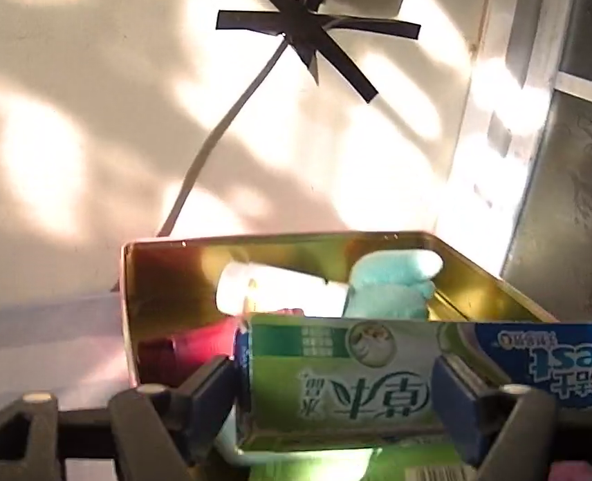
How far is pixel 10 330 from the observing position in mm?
383

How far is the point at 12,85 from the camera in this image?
35.1 cm

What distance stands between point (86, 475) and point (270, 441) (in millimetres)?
186

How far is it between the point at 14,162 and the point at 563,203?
1.925ft

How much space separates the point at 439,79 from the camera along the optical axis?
0.574m

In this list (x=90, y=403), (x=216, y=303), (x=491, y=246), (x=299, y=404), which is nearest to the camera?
(x=299, y=404)

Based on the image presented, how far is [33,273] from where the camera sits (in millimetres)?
426

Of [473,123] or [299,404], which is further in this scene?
[473,123]

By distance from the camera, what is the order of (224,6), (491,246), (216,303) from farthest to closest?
(491,246), (216,303), (224,6)

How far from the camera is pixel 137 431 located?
0.082 metres

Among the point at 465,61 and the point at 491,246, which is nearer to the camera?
the point at 465,61

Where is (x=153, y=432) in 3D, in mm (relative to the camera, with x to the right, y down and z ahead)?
(-25, 33, 83)

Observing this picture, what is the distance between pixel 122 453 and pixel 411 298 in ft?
1.111

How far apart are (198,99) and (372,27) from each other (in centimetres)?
19.7

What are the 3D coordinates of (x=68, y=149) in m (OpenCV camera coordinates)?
(-0.191, -0.076, 0.400)

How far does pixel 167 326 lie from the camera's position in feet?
1.374

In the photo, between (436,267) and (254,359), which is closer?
(254,359)

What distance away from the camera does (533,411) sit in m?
0.086

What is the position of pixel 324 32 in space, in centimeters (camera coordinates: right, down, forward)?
(2.5, -20.0, 47.0)

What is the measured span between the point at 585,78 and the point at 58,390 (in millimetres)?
615

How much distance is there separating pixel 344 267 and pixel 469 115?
275mm

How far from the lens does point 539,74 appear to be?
55.8 centimetres

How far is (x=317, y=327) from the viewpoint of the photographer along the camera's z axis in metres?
0.156
